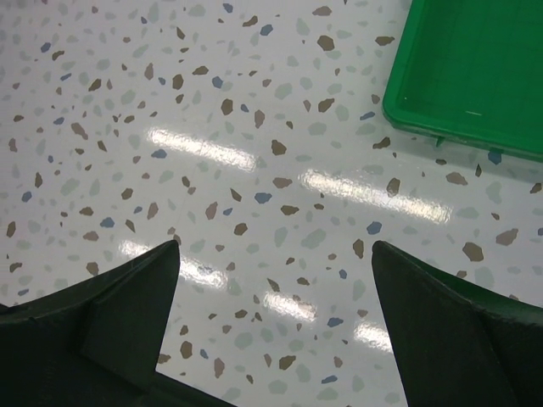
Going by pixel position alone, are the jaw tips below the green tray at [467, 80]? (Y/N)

Y

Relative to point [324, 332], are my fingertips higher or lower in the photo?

higher

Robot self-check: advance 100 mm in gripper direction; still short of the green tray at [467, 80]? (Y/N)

Y

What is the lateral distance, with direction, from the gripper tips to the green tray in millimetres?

right by 193 mm

